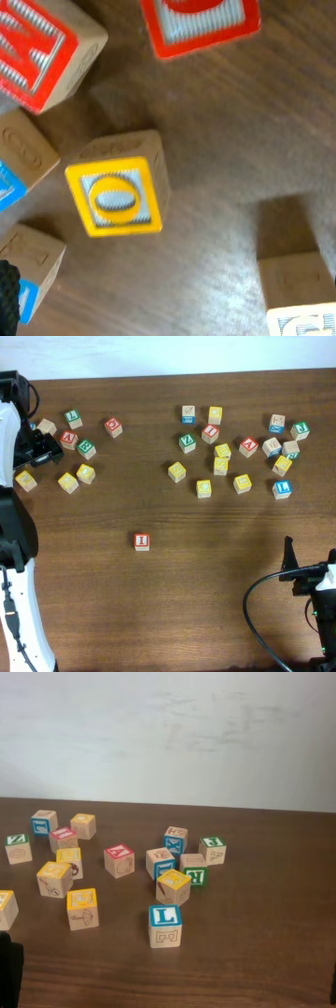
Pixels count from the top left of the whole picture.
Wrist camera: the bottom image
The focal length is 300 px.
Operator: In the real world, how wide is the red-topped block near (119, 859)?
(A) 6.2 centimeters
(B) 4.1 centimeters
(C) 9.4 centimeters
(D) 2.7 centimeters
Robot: (B)
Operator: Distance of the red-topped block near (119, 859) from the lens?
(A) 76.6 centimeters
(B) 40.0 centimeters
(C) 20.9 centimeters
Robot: (B)
